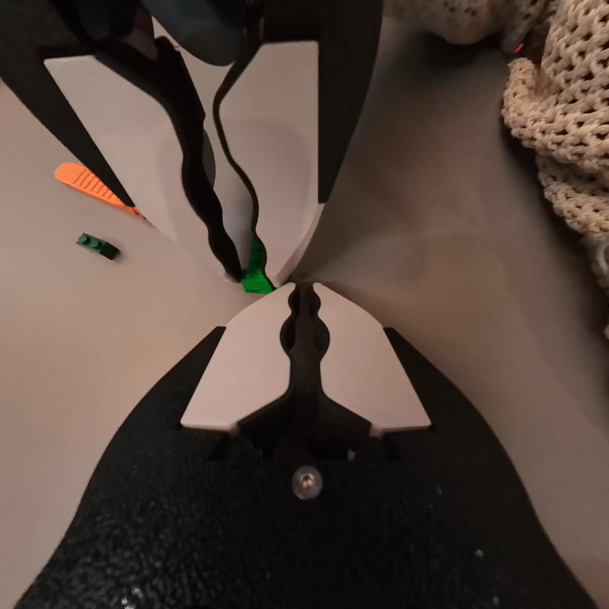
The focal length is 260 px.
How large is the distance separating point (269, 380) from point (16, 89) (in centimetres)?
10.1

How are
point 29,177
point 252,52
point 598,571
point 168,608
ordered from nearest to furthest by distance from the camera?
point 168,608
point 252,52
point 598,571
point 29,177

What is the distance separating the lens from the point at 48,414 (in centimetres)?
13.1

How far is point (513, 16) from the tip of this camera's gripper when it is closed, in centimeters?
24.2

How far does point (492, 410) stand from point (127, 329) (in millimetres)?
198

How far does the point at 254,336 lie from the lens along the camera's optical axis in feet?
0.30

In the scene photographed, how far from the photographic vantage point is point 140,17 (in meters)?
0.07

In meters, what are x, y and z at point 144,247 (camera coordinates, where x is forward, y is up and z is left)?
(0.156, 0.035, 0.098)

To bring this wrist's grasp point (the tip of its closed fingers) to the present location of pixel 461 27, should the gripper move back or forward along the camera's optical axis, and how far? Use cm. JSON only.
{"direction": "forward", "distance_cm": 2.9}

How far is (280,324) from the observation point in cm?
9.7

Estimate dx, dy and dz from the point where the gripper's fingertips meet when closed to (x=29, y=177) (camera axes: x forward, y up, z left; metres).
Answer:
(0.027, 0.075, 0.183)

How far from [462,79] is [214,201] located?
0.707 ft

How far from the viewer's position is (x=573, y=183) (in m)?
0.14

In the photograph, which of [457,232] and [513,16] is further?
[513,16]

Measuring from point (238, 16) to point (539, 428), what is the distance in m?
0.19

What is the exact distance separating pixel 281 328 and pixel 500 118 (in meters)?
0.22

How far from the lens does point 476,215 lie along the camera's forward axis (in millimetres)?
159

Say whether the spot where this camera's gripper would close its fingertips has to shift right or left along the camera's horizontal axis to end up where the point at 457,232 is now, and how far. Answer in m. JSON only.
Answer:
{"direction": "right", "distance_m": 0.093}

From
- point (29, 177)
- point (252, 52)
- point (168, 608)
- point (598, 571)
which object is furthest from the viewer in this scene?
point (29, 177)

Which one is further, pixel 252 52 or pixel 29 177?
pixel 29 177

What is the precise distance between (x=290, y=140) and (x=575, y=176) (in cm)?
16.2

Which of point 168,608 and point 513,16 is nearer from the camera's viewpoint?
point 168,608

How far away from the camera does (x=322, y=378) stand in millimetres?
75

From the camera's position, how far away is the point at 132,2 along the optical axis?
61 mm

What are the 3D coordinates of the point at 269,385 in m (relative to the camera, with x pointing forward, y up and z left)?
(0.073, -0.023, 0.010)

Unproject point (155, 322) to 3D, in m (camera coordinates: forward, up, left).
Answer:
(0.143, -0.010, 0.084)

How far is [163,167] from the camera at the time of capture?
0.08 m
